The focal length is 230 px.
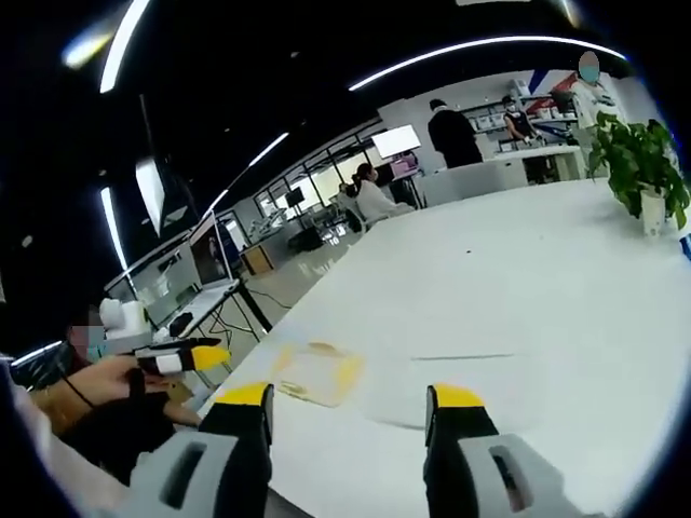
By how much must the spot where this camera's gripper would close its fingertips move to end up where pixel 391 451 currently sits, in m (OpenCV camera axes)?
(0.037, 0.137, 0.062)

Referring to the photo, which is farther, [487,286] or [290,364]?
[290,364]

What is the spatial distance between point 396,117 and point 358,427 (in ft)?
14.918

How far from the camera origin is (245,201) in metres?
5.143

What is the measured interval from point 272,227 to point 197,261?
4.535 meters

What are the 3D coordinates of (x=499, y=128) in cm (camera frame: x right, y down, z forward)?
(257.5, -247.8, 259.6)

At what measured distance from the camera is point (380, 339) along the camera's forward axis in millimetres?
379

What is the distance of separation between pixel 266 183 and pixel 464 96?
476.8 centimetres

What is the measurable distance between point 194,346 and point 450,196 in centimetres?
113.9

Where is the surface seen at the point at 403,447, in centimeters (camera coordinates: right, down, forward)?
(6.1, 18.6, 18.9)

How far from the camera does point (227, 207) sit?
5.265 metres

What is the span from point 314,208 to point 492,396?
519.1 centimetres

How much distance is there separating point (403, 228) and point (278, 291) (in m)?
2.566

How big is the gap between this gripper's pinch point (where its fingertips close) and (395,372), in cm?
19.8

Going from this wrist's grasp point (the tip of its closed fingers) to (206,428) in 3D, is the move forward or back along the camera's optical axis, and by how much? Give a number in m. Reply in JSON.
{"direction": "back", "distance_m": 0.071}

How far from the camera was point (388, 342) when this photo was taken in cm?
36.3

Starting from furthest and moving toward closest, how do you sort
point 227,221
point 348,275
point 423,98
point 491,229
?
point 227,221
point 423,98
point 348,275
point 491,229

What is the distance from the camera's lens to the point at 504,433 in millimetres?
144

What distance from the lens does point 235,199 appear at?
518.9cm

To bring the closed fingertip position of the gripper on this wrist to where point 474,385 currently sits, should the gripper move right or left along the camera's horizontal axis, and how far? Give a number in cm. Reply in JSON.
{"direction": "right", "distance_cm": 14.0}

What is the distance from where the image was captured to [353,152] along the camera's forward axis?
4304 millimetres

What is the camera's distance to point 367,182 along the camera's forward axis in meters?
2.181

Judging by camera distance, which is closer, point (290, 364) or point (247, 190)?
point (290, 364)

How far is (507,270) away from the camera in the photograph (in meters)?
0.370

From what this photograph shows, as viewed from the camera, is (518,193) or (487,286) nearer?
(487,286)

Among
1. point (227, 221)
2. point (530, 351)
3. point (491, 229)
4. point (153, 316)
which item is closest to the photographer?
point (530, 351)

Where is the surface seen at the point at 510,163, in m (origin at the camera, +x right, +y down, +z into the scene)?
(1.809, -1.241, 1.814)
